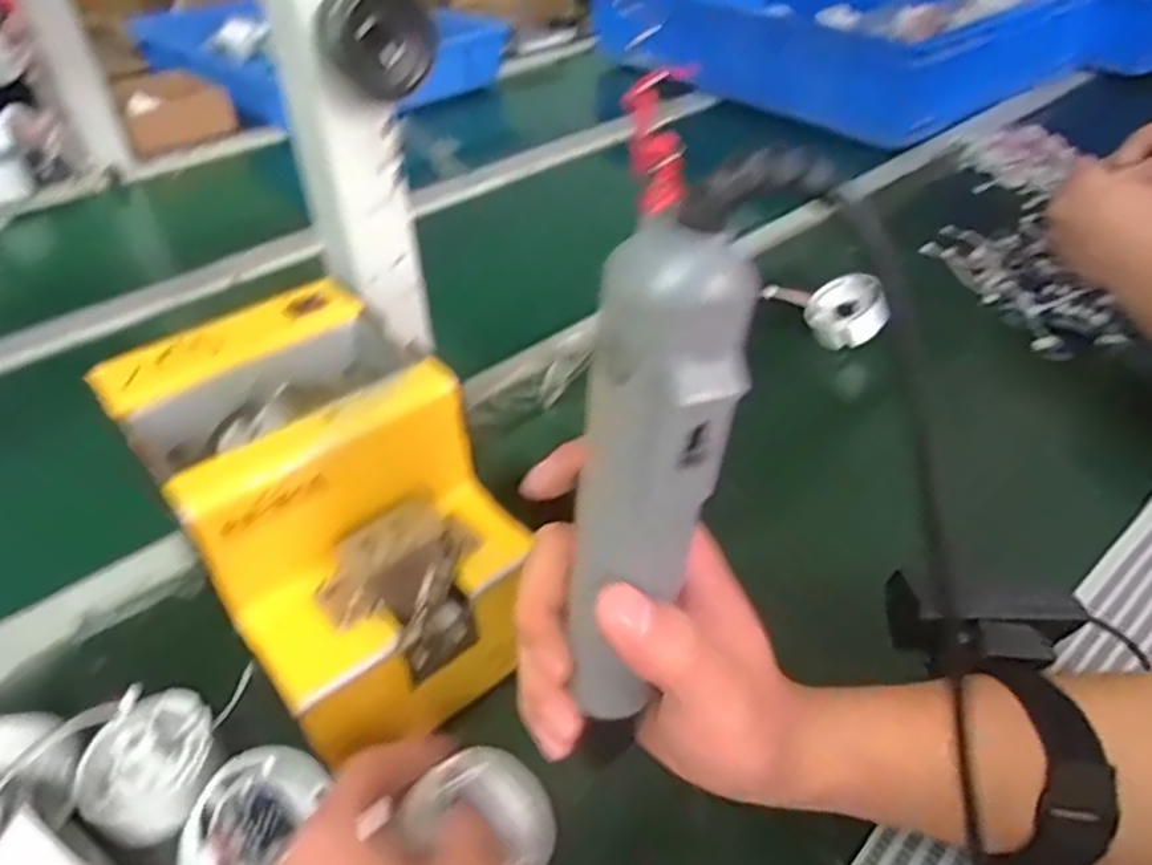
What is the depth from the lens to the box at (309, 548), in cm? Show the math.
Edges: (225, 315), (462, 711)
Physical size across the view: about 21.7 cm
Size in the image = sqrt((462 - 225)^2 + (711 - 315)^2) = 462 px
Focal length: about 790 px
Distance from the camera = focal length * physical size / size in the image = 790 * 21.7 / 462 = 37.1 cm
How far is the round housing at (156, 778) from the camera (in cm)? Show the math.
Edges: (193, 690), (105, 838)
Physical size across the view: about 7.7 cm
Size in the image = sqrt((193 - 105)^2 + (838 - 690)^2) = 172 px
Distance from the camera = focal length * physical size / size in the image = 790 * 7.7 / 172 = 35.4 cm
